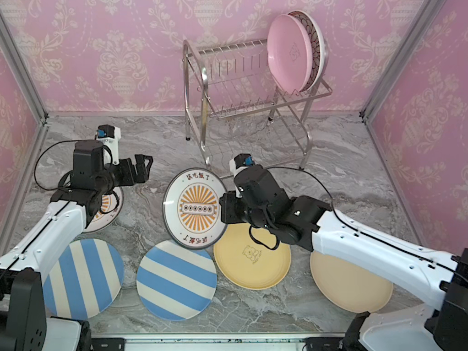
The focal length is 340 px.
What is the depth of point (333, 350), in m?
0.75
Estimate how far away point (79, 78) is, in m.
1.16
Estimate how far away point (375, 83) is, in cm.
116.6
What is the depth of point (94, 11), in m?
0.97
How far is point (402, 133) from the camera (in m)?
1.08
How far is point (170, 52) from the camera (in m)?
1.07
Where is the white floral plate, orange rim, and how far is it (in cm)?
(318, 41), 76.7 cm
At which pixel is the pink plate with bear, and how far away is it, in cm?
(284, 45), 88.9 cm
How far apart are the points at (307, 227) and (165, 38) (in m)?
0.72
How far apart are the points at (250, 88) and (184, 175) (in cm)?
46.7
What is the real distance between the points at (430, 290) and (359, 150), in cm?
76.6
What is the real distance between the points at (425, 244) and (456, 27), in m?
0.59
